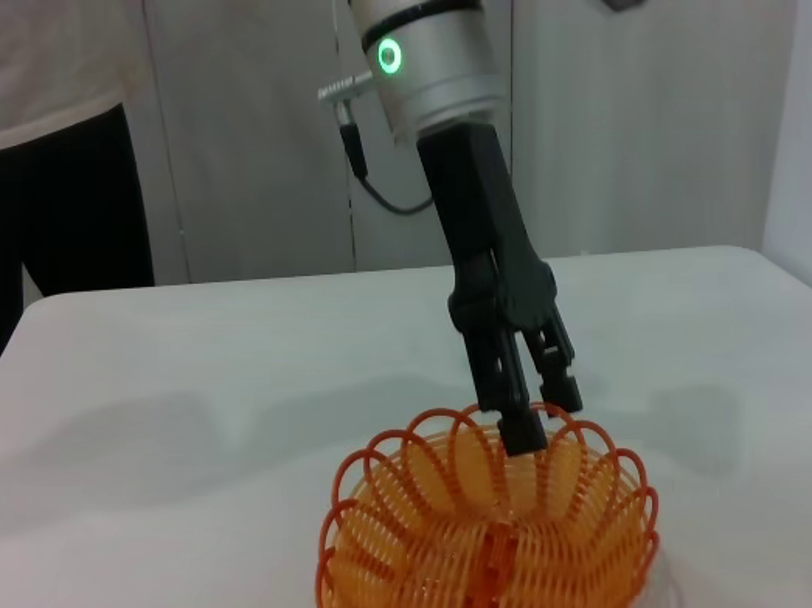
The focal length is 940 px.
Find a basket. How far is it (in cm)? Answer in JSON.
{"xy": [477, 570], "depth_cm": 41.5}
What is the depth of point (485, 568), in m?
0.42
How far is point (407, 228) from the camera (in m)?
1.74
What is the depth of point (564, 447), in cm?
46.5
